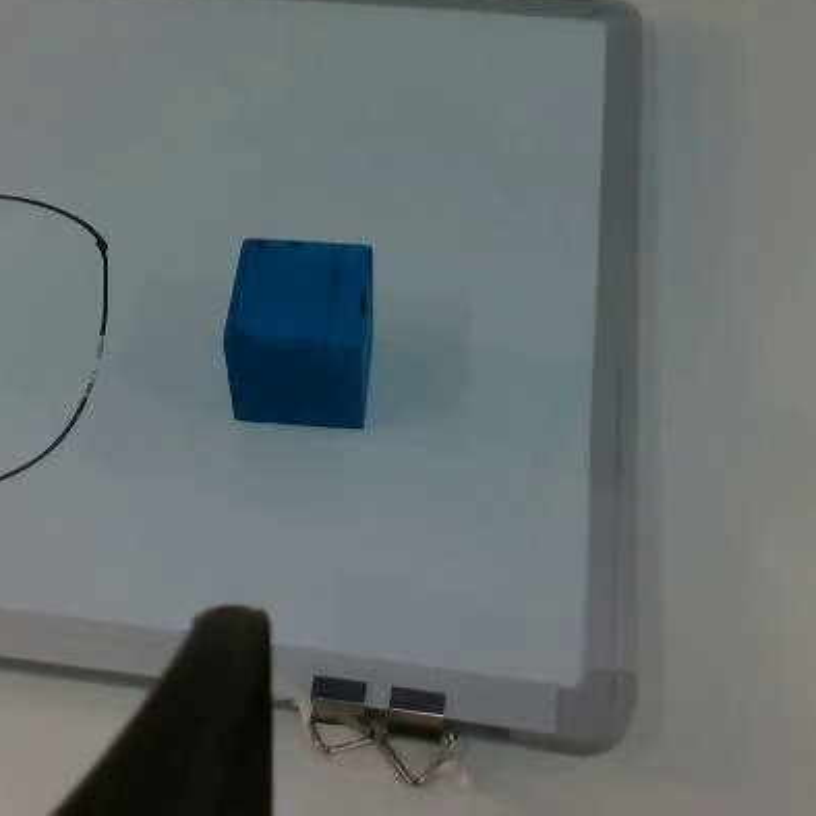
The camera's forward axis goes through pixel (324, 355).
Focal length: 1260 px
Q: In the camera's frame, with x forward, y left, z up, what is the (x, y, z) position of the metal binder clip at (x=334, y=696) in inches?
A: (15.6, -0.1, -4.2)
